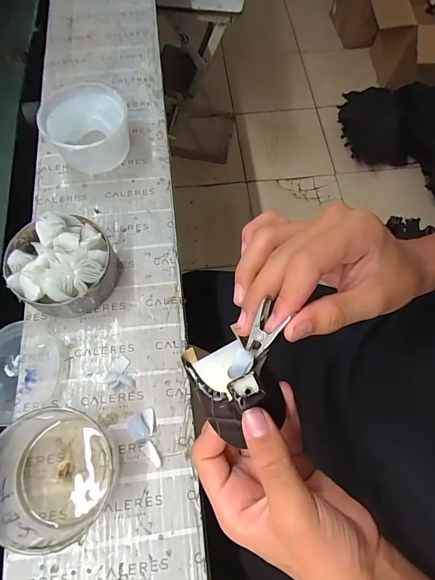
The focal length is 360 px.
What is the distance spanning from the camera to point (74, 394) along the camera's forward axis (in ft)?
1.342

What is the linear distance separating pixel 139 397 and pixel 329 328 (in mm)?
275

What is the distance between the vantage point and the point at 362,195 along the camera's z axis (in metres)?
1.562

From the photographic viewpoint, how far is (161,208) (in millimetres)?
507

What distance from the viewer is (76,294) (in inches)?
15.78

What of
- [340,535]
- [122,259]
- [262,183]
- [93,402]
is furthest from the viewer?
[262,183]

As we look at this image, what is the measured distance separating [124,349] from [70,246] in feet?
0.464

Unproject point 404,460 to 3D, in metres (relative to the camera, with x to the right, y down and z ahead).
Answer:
(0.141, 0.128, 0.268)

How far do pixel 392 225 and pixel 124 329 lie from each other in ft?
4.069

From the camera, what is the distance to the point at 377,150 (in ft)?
5.239

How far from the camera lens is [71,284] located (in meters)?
0.389

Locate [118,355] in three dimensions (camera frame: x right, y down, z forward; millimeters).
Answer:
(-118, 78, 425)

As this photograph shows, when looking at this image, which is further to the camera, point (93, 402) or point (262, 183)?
point (262, 183)

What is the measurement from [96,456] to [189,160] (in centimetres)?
149.2

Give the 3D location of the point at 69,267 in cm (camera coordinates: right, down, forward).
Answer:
(-16.3, -2.4, 39.4)

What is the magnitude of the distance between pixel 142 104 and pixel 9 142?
8.70 inches

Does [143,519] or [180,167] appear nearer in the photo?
[143,519]

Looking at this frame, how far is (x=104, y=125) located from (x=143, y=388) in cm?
37.3

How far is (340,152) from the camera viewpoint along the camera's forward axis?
1.601 metres

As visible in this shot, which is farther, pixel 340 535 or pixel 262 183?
pixel 262 183

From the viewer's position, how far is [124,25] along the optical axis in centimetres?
66.6

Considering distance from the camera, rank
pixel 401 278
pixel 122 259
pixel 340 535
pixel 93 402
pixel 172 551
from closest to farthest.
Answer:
1. pixel 340 535
2. pixel 401 278
3. pixel 172 551
4. pixel 93 402
5. pixel 122 259

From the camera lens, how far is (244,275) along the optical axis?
8.87 inches
